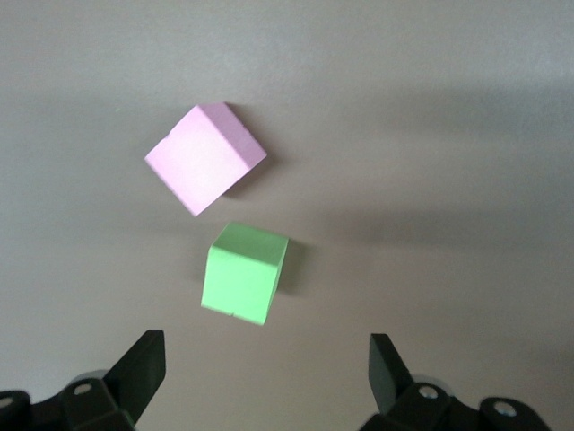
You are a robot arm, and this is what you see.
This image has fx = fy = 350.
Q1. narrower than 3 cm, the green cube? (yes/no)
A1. No.

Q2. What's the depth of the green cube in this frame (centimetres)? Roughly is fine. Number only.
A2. 29

